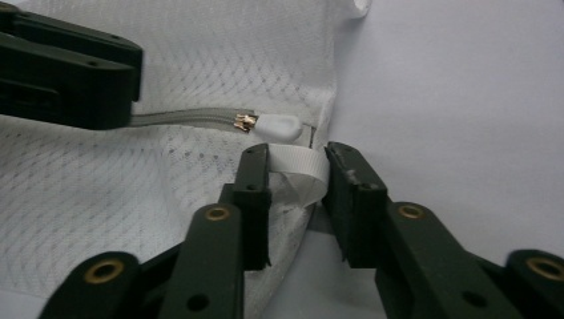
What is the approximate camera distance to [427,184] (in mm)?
111

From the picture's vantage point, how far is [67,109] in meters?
0.090

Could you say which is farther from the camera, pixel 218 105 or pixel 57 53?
pixel 218 105

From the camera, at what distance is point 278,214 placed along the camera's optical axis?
91 mm

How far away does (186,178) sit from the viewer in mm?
102

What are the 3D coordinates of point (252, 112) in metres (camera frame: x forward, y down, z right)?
(0.120, -0.019, -0.012)

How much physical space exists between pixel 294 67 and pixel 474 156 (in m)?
0.080

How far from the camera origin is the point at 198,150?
0.108 metres

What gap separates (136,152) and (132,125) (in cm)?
1.7

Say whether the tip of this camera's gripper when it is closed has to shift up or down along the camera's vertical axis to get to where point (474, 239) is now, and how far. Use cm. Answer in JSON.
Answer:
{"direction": "down", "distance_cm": 2.1}

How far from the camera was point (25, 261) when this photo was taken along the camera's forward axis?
99 millimetres

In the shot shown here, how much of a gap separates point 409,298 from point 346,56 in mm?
127

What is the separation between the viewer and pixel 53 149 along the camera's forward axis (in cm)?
13.4

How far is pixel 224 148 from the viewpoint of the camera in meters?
0.105

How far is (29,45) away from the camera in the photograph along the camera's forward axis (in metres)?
0.088

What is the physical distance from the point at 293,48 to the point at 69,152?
0.378 feet

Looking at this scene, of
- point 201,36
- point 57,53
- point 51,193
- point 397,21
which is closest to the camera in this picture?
point 57,53

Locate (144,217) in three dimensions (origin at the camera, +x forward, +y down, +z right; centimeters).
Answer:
(10.0, 2.0, -4.8)

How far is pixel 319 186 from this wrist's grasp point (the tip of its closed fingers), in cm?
2.6

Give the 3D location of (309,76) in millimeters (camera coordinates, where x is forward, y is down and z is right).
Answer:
(123, -35, 12)

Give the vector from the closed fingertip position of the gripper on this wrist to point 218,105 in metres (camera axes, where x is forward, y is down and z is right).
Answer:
(0.015, -0.030, -0.036)

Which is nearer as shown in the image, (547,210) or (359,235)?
(359,235)

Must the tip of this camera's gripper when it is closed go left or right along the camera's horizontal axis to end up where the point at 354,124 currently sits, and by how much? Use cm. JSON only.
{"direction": "right", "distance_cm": 2.4}

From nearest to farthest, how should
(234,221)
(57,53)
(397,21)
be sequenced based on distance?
(234,221), (57,53), (397,21)

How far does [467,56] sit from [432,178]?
0.072 m

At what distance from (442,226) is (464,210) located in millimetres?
49
